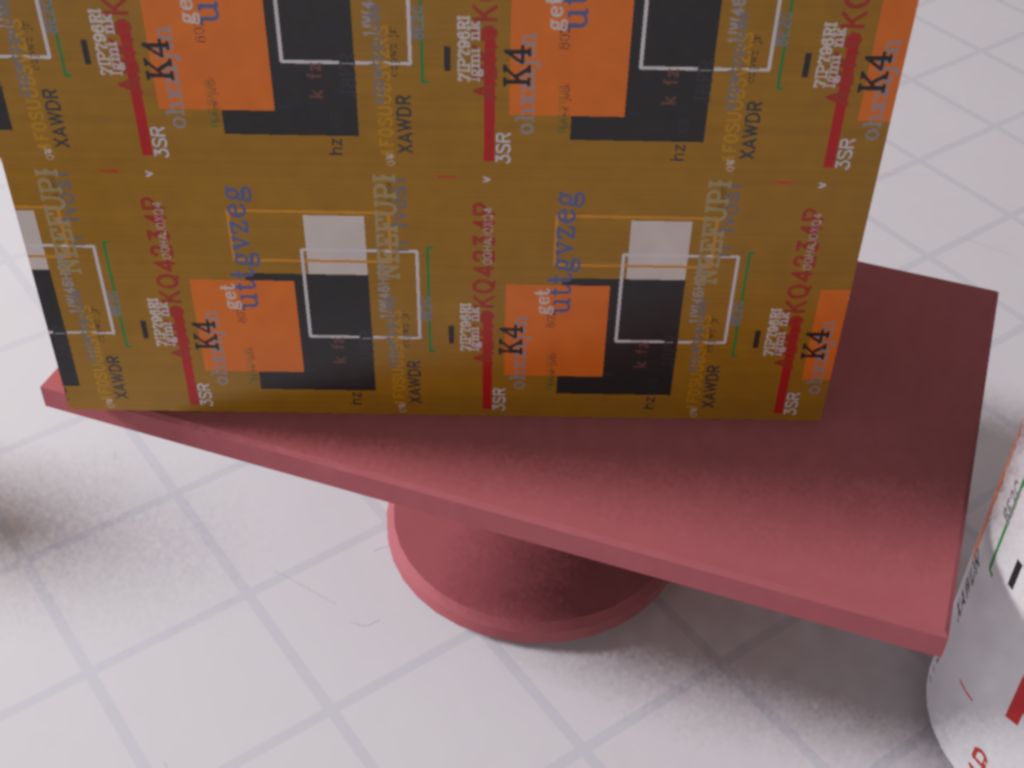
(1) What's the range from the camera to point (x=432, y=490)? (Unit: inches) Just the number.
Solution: 11.4
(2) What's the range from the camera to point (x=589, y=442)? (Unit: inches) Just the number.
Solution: 11.8
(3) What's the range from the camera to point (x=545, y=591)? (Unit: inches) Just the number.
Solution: 13.7
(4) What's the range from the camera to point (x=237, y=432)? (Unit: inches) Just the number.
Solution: 11.8
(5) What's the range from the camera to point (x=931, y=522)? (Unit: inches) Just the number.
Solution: 11.2
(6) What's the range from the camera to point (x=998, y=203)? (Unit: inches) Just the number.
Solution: 19.5
